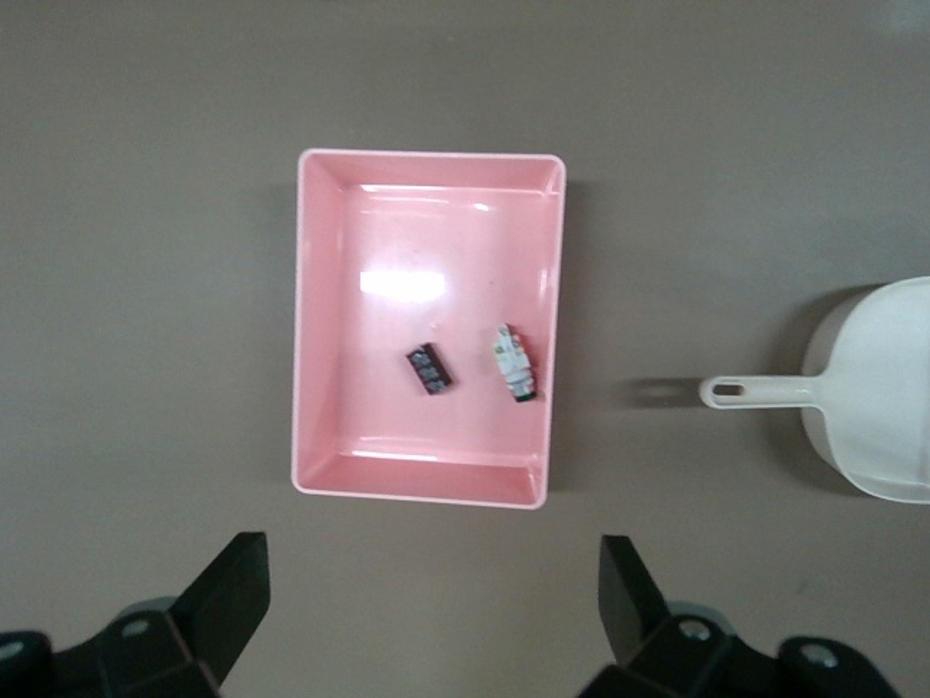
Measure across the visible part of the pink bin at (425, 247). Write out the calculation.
Actual size ~ 32.6 cm
Opposite edges: (423, 499), (432, 153)
Size in the image = sqrt((432 - 423)**2 + (499 - 153)**2) = 346 px
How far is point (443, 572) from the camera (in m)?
0.636
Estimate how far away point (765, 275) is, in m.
0.590
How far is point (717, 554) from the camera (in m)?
0.615
